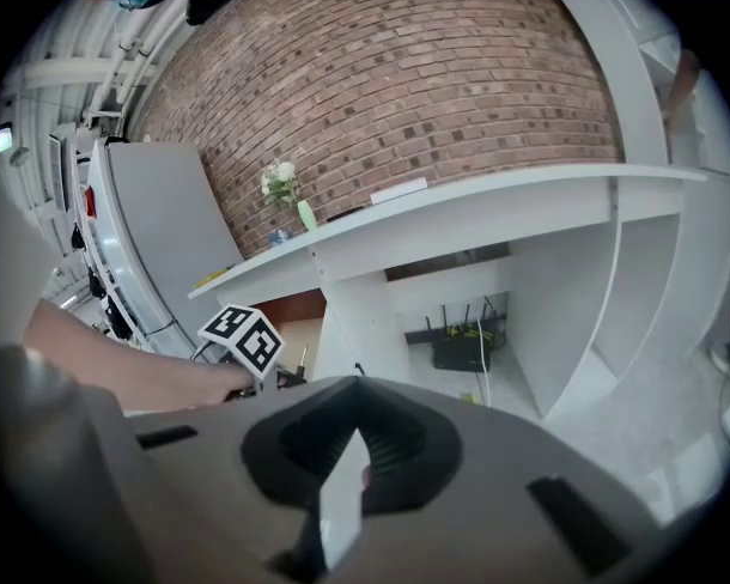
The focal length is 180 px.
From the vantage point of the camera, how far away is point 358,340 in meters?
0.38

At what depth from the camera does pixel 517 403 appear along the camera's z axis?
0.48 m

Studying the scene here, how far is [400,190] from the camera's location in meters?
0.45

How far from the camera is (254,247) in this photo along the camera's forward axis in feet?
2.96

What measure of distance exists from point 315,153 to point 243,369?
31.60 inches

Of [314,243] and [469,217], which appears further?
[314,243]

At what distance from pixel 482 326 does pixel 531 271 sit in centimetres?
38.4

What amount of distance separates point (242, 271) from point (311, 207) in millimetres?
621

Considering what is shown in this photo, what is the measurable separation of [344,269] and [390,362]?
415mm

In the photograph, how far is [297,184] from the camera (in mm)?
667

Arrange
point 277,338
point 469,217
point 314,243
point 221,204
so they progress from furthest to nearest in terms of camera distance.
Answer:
point 221,204
point 314,243
point 277,338
point 469,217

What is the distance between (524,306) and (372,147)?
0.83m

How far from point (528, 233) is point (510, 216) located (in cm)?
4.0

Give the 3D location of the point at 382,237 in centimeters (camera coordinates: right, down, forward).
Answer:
(2.3, -7.4, 23.8)

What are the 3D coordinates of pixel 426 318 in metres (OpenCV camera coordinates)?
(0.296, 0.130, 0.840)

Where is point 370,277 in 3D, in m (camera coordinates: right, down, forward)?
(0.016, -0.045, 0.539)

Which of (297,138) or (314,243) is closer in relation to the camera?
(314,243)

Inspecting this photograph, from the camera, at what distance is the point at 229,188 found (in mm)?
746

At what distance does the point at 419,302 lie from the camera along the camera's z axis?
75.1 centimetres

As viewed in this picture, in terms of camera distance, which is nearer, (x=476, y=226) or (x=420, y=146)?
(x=476, y=226)

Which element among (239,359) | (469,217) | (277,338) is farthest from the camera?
(277,338)

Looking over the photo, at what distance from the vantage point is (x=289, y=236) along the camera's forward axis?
598 millimetres

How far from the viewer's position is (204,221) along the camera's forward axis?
2.168ft
